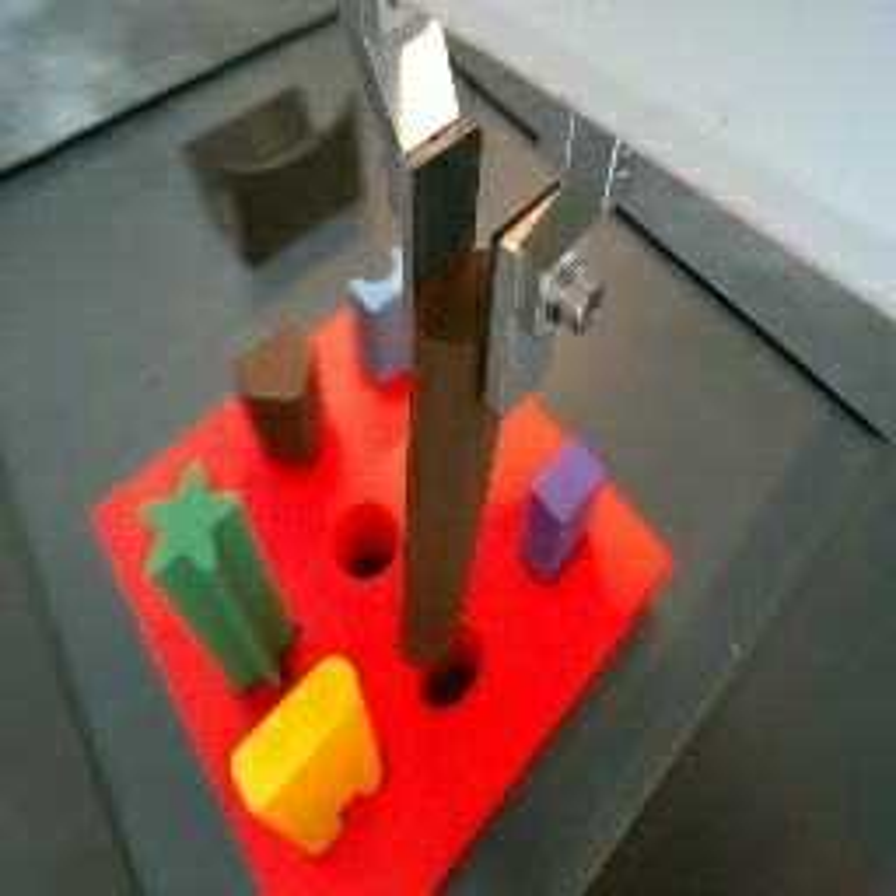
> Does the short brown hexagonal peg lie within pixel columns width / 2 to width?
no
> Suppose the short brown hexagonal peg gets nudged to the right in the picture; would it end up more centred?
yes
